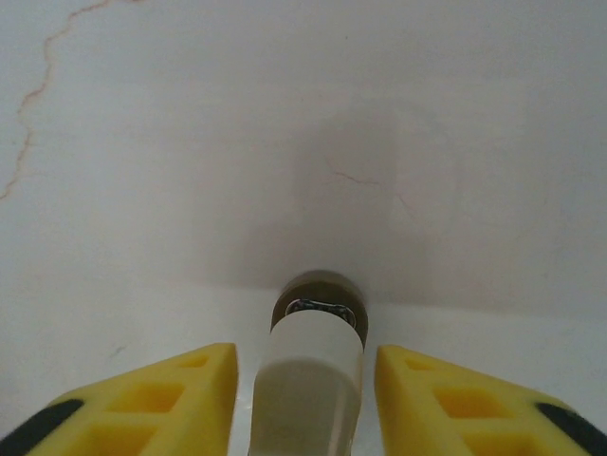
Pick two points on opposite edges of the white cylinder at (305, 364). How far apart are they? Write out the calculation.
Actual size ≈ 2.1 cm
Endpoints: (262, 360), (363, 370)
Apparent size = √((363 - 262)² + (370 - 360)²) = 101 px
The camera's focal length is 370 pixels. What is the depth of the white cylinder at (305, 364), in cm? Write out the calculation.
Depth = focal length · actual size / apparent size = 370 · 2.1 / 101 = 7.7 cm
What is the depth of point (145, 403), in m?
0.072
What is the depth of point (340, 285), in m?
0.105
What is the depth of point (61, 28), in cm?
10.5
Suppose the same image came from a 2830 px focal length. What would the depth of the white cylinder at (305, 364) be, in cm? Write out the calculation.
Depth = focal length · actual size / apparent size = 2830 · 2.1 / 101 = 58.8 cm
